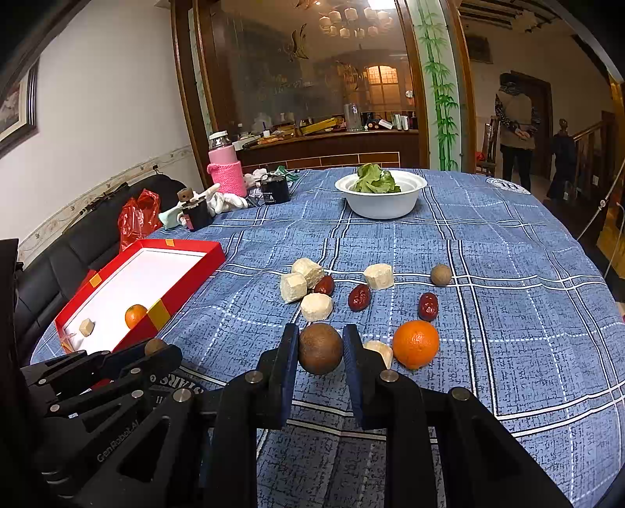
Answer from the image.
<question>What's the 3D distance the point at x=342, y=397 to the point at x=278, y=446, in cm? Roughly is fine.</question>
<answer>My estimate is 6 cm.</answer>
<question>Given the point at x=295, y=96 and the point at x=508, y=319, return the one farther from the camera.</question>
<answer>The point at x=295, y=96 is further.</answer>
<question>Please tell me whether the point at x=342, y=397 or the point at x=278, y=446 is farther from the camera.</question>
<answer>My answer is the point at x=342, y=397.</answer>
